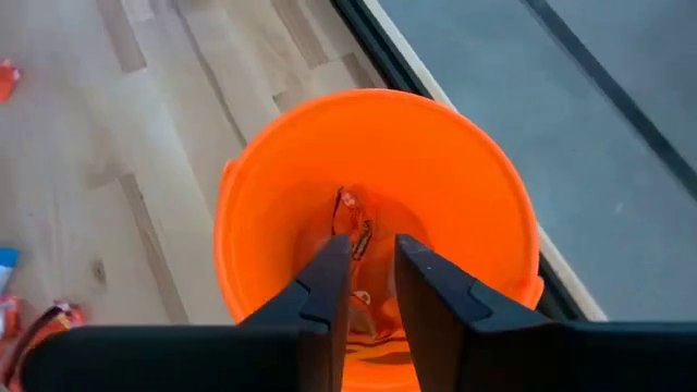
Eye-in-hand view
I need the depth offset of the point at <499, 122> relative to the orange bucket located at <478, 186>, please. No need to be exact. Tell me briefly.
Answer:
The gap is 1096 mm.
The orange bucket located at <478, 186> and the point at <499, 122>: distance? No need to be exact. Tell me briefly.
Answer:
It comes to 1227 mm.
how far away is the point at <321, 145> from the point at <571, 82>
No need to be exact. Tell me briefly.
Answer:
They're about 1504 mm apart.
Which has the lower depth value, the point at <122, 194> or the point at <571, 82>? Tell me briefly.
Answer:
Closer: the point at <122, 194>
For this photo, is the point at <321, 145> or the point at <546, 69> closer to the camera? Tell me briefly.
Answer:
It looks like the point at <321, 145> is nearer.
